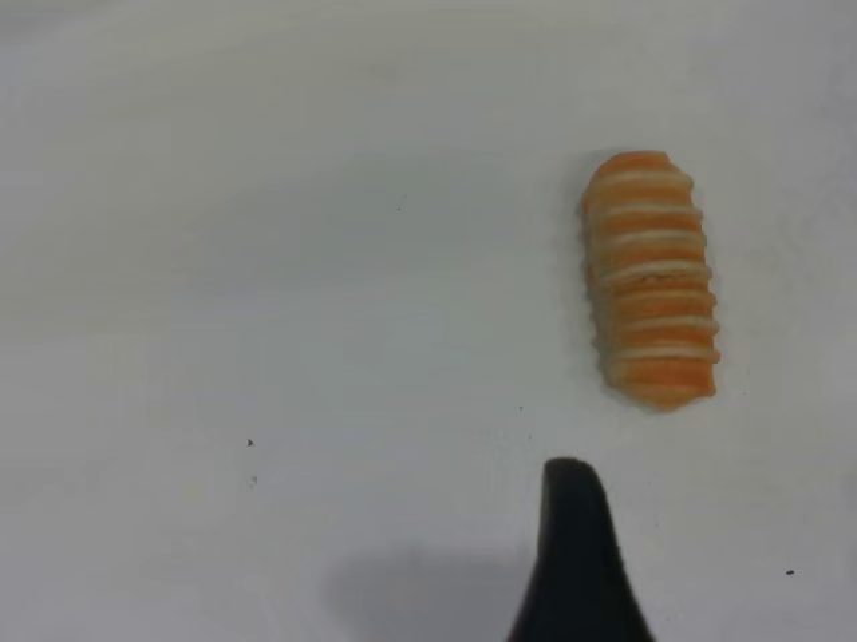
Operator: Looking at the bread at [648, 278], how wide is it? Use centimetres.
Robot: about 6.7 centimetres
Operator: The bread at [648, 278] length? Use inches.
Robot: about 5.9 inches
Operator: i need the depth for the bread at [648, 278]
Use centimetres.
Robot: about 44.0 centimetres
